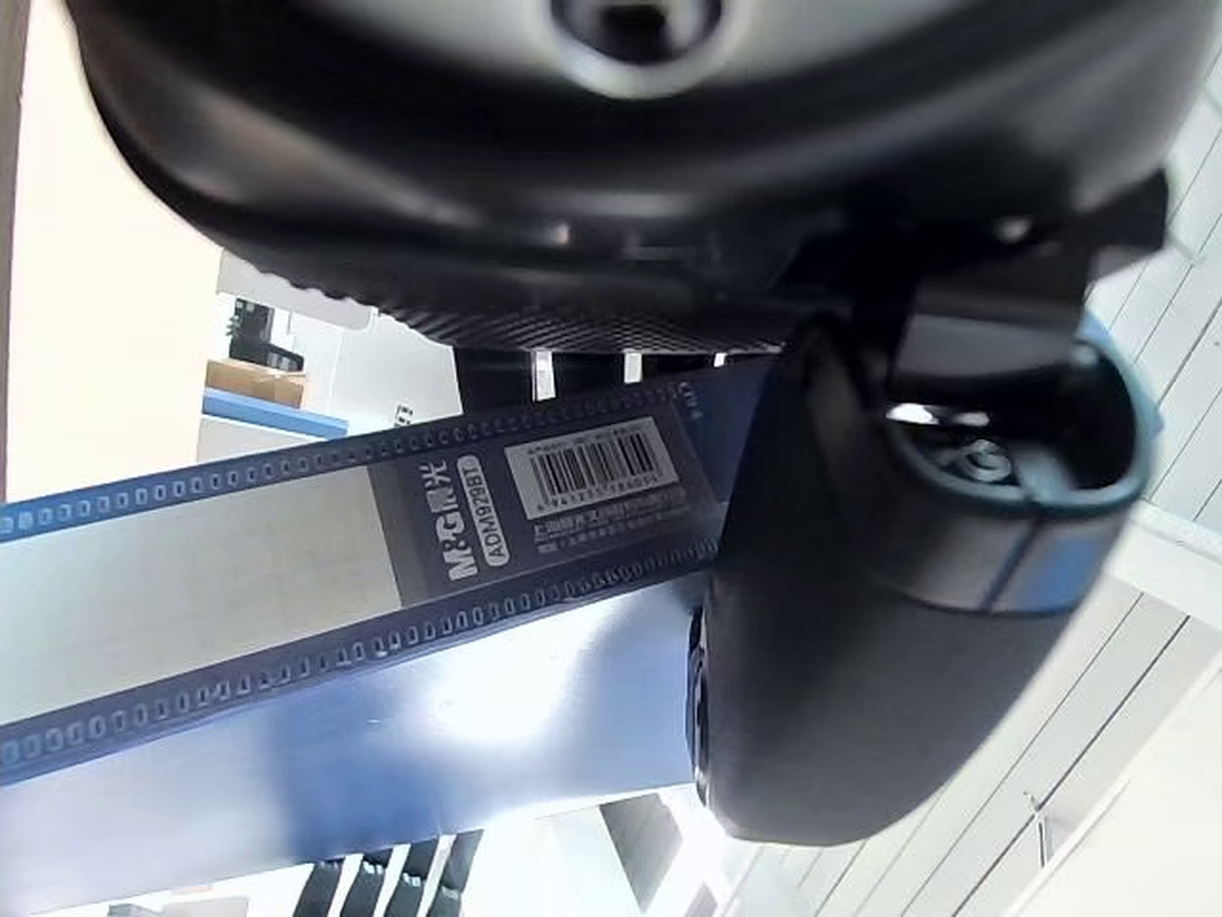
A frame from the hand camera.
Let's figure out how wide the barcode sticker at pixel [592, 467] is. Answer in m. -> About 0.011 m across.
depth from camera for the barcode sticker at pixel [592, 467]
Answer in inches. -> The depth is 3.5 in.
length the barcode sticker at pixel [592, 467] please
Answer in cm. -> around 2.4 cm
